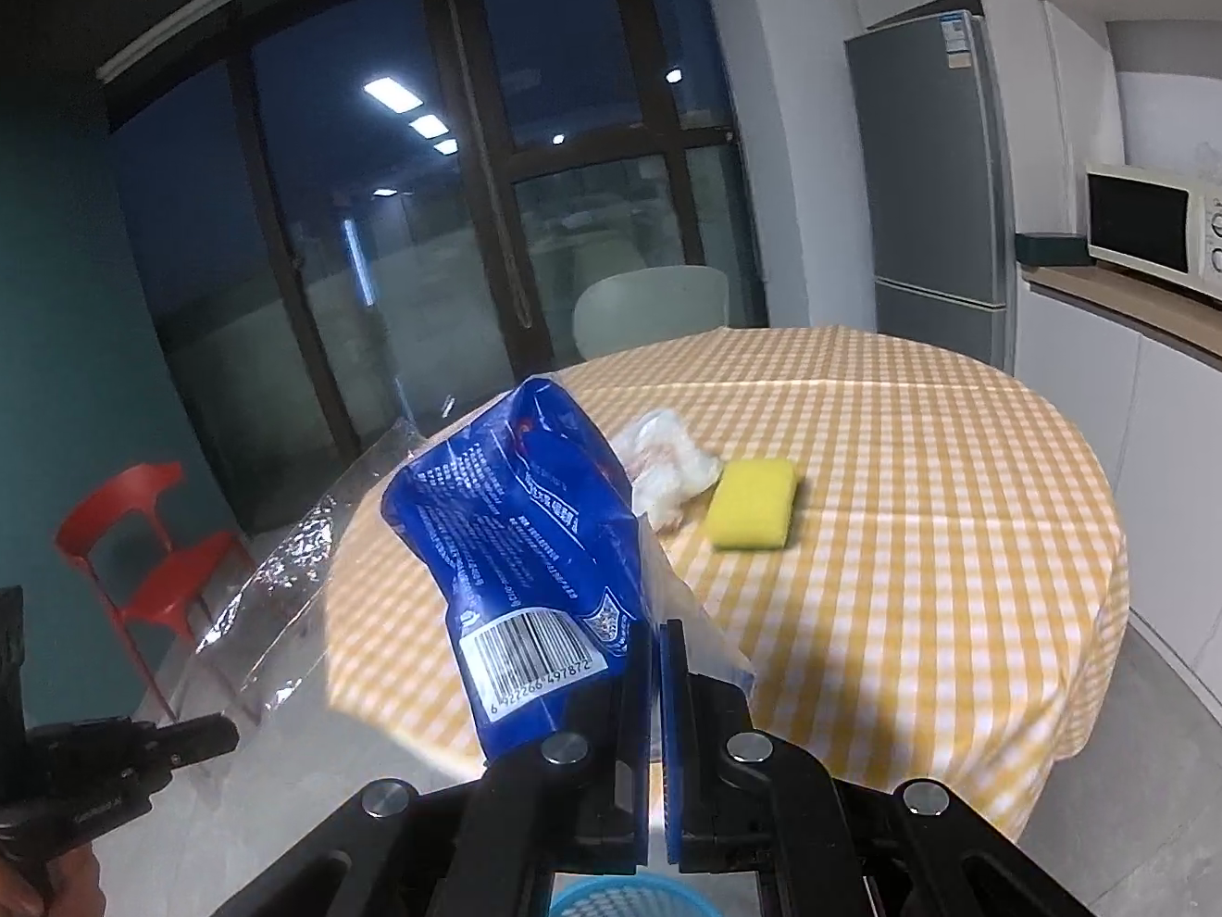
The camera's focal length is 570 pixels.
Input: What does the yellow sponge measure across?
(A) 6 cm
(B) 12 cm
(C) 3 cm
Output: (A) 6 cm
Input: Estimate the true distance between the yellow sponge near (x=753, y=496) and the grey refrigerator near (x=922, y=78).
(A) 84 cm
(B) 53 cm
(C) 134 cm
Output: (C) 134 cm
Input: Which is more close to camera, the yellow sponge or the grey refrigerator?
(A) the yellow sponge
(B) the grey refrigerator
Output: (A) the yellow sponge
